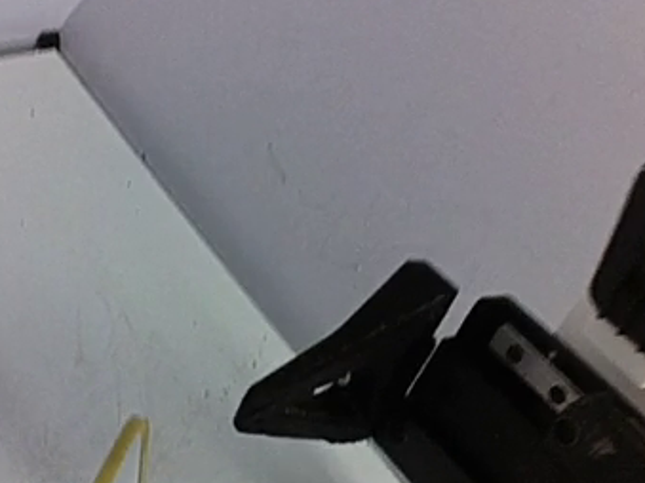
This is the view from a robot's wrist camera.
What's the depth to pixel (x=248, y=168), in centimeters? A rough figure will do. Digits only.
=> 71
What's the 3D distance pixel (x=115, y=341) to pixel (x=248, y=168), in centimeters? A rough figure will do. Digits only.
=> 26
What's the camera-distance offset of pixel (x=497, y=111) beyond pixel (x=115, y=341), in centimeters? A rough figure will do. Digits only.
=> 9
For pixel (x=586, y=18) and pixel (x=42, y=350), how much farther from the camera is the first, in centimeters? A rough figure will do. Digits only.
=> 10
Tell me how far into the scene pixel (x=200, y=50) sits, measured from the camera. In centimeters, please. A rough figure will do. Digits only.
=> 69
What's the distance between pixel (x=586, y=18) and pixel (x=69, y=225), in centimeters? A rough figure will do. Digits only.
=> 52
